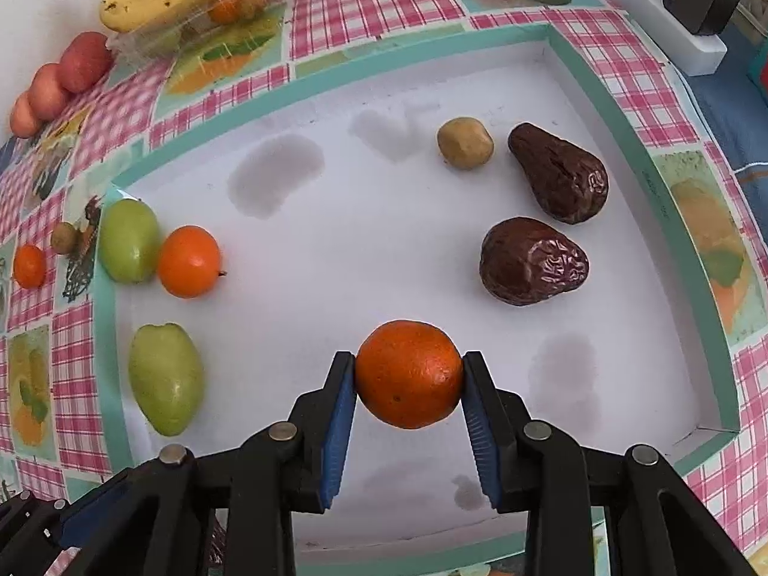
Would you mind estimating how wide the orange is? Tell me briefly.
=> Just about 1.3 inches.
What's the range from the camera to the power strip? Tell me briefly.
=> 7.0 inches or so.
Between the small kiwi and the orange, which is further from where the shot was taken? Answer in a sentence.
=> The farther one is the small kiwi.
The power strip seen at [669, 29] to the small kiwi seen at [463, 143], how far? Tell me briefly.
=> Roughly 8.3 inches in a straight line.
